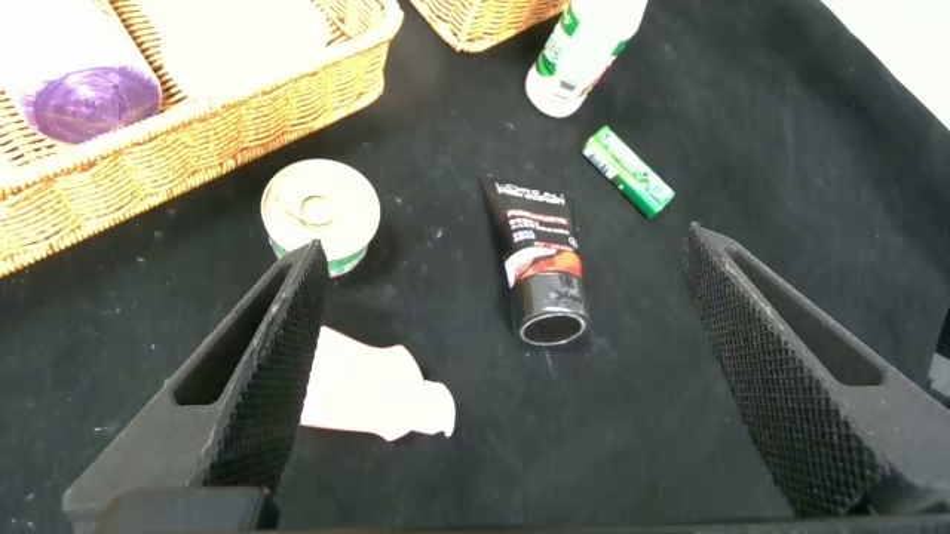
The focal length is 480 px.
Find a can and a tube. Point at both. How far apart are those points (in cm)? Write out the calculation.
Can: pixel (318, 200), depth ≈ 27.6 cm
Tube: pixel (529, 209), depth ≈ 33.5 cm
Gap across the image ≈ 12.9 cm
Depth gap = 33.5 - 27.6 = 5.9 cm
Straight-line distance = √(gap across the image² + depth gap²) = √(12.9² + 5.9²) = 14.2 cm
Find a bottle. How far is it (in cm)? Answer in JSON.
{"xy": [598, 22], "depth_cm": 32.8}
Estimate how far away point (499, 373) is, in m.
0.305
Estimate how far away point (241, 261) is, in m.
0.285
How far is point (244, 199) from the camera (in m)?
0.301
